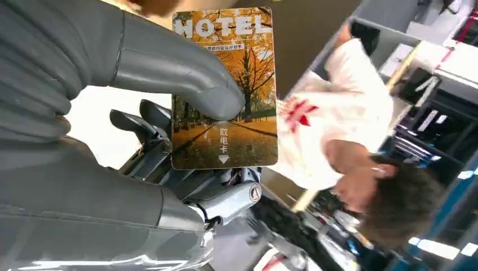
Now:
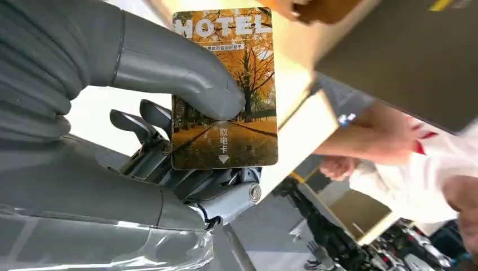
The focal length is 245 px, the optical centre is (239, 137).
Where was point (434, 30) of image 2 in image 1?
[276, 11]
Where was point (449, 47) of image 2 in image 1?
[283, 25]
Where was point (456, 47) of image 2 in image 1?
[287, 25]
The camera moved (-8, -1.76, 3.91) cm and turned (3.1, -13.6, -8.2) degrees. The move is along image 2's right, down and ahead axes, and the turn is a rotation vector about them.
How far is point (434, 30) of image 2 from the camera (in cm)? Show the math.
In image 1: (276, 11)
Lens distortion: small
With the camera's turn undone = (276, 11) rotated by (-3.1, 13.6, 8.2) degrees = (355, 30)
Shift in x = 355 - 434 = -79 px
Pixels from centre = 355 - 239 = 116 px
Depth = (focal length · move right - pixels from centre · move ahead) / shift = (245 · (-8) - 116 · 3.91) / (-79) = (-1960 - 453.56) / (-79) = -2413.56 / (-79) = 30.6 cm
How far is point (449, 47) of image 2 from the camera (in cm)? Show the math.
In image 1: (283, 25)
Lens distortion: small
With the camera's turn undone = (283, 25) rotated by (-3.1, 13.6, 8.2) degrees = (361, 44)
Shift in x = 361 - 449 = -88 px
Pixels from centre = 361 - 239 = 122 px
Depth = (focal length · move right - pixels from centre · move ahead) / shift = (245 · (-8) - 122 · 3.91) / (-88) = (-1960 - 477.02) / (-88) = -2437.02 / (-88) = 27.7 cm
